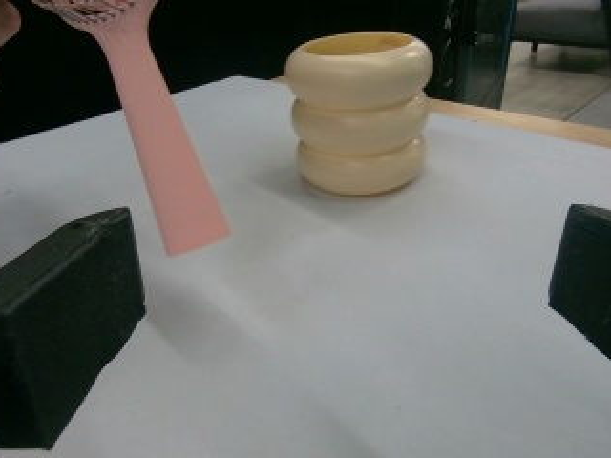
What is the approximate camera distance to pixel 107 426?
17.3cm

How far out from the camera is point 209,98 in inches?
22.50

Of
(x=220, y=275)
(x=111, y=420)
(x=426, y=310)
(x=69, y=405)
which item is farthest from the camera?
(x=220, y=275)

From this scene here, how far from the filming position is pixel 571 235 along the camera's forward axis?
0.08m

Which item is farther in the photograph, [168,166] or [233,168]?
[233,168]

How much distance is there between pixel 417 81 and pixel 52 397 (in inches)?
10.42

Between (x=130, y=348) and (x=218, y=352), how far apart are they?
0.05 metres

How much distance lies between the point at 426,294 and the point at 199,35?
0.81m

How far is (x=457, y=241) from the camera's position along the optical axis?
253mm

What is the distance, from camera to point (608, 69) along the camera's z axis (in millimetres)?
2865

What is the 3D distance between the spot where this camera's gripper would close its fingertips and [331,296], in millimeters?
116

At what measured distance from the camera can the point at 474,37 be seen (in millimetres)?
1431

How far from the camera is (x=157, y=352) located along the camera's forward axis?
203 mm

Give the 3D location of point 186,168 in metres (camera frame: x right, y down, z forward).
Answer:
(-0.053, -0.027, 0.187)

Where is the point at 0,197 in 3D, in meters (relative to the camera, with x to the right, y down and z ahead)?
(-0.265, -0.027, 0.366)

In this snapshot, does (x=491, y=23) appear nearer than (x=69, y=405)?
No

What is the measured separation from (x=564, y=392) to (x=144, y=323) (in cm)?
19.9

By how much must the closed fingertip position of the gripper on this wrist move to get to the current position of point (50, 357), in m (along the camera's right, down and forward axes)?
(-0.050, 0.013, -0.050)

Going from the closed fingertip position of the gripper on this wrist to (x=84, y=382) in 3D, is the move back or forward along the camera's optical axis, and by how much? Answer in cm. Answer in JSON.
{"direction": "back", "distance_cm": 4.2}

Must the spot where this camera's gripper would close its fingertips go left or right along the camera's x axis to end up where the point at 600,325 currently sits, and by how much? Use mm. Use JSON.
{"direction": "right", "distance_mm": 45}

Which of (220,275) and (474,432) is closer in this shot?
(474,432)

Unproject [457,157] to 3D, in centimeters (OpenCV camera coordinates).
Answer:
(12.9, -6.1, 35.0)

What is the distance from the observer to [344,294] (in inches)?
8.81

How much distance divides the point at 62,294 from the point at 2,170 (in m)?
0.45

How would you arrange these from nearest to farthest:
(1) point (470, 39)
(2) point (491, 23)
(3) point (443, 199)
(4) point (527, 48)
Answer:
1. (3) point (443, 199)
2. (1) point (470, 39)
3. (2) point (491, 23)
4. (4) point (527, 48)

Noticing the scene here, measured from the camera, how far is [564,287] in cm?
8.7
